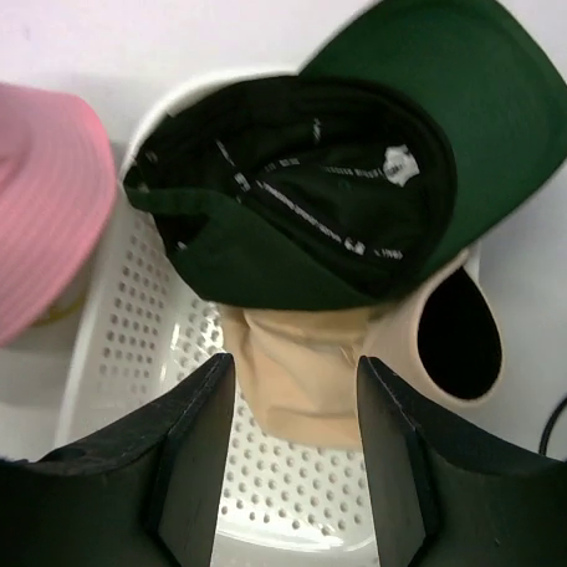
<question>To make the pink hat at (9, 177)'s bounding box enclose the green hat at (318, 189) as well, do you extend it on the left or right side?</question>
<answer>Right.</answer>
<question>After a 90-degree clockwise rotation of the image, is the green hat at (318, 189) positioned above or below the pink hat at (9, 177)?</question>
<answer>Below.</answer>
